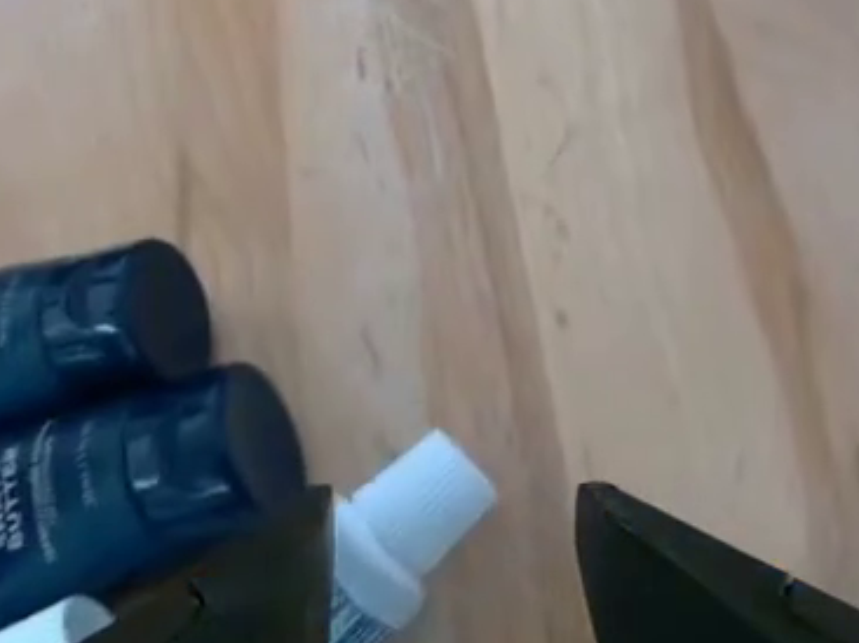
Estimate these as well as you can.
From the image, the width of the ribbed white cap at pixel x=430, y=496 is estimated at 2cm.
